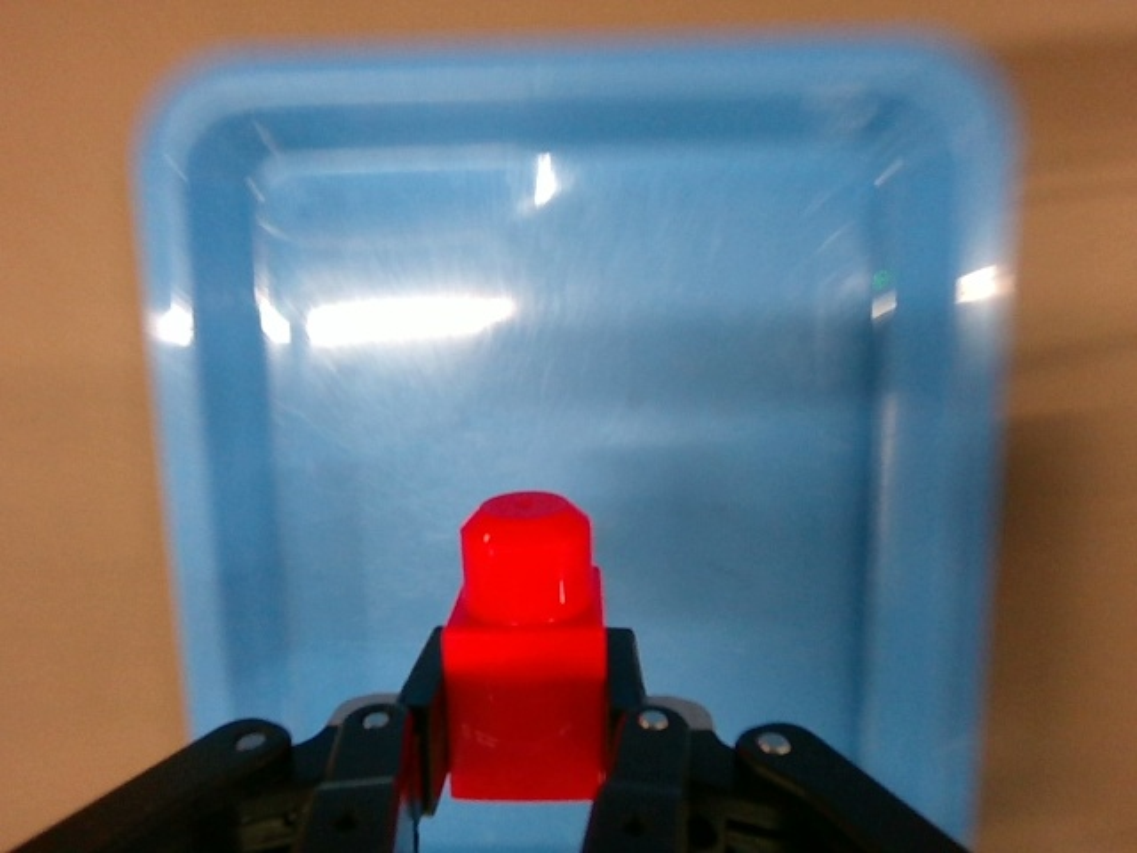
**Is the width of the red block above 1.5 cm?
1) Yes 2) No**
1

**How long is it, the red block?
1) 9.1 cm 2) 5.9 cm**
2

